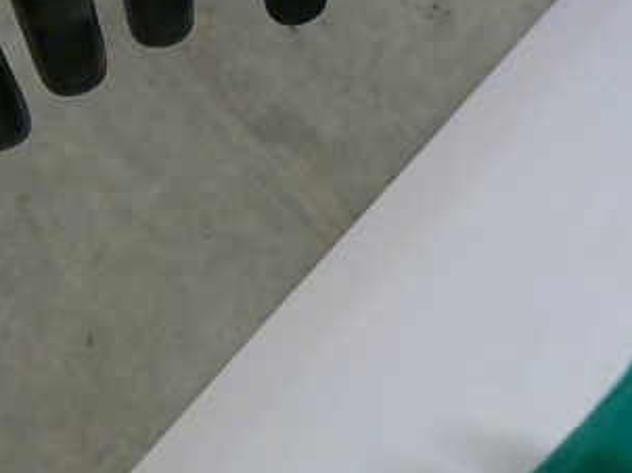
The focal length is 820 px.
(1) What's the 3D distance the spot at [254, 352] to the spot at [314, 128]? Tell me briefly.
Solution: They're about 20.3 centimetres apart.
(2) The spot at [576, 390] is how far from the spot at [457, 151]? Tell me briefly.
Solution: 37.6 centimetres or so.
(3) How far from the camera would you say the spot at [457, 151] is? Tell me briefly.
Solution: Maybe 65.7 centimetres.
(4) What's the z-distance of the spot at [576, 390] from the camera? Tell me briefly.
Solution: Around 30.2 centimetres.
